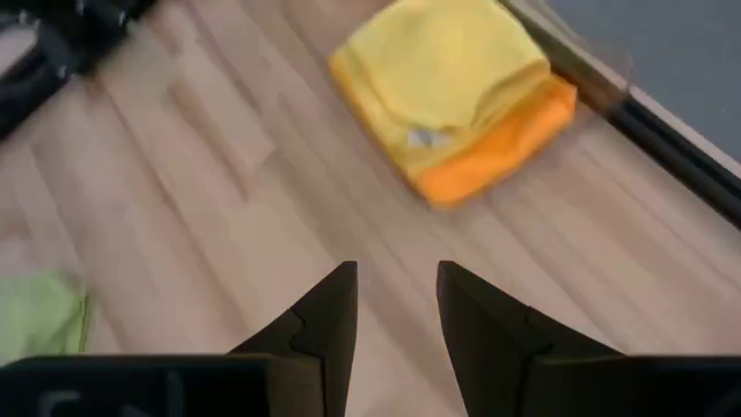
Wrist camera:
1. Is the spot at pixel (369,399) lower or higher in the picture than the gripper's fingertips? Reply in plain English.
In the picture, the spot at pixel (369,399) appears lower than the gripper's fingertips.
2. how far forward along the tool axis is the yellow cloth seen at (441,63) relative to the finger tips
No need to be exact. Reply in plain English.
26 cm along the approach axis.
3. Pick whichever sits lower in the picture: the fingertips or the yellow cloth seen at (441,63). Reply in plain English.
The fingertips are lower in the picture.
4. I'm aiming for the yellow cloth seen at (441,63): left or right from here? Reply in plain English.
Right, that's it.
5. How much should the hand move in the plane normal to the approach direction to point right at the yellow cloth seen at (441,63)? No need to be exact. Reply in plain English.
Shift 6 cm to the right and 6 cm up.
